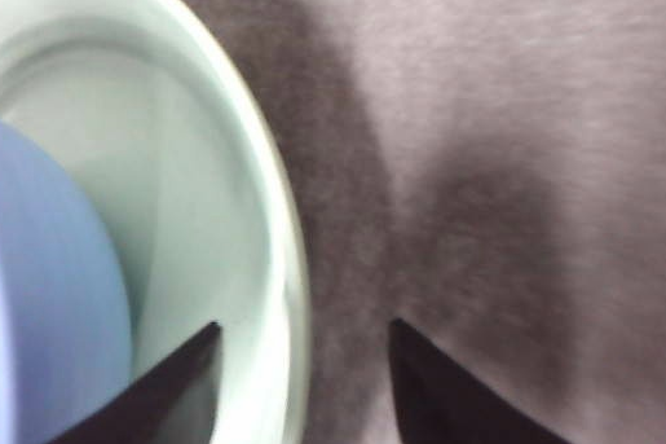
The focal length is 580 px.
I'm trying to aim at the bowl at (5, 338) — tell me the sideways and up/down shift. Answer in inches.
That's 2.1 inches to the left and 0.5 inches up.

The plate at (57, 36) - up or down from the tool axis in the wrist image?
I'd say up.

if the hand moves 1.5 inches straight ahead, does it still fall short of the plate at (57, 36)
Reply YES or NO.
YES

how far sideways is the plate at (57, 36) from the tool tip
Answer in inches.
It comes to 3.0 inches to the left.

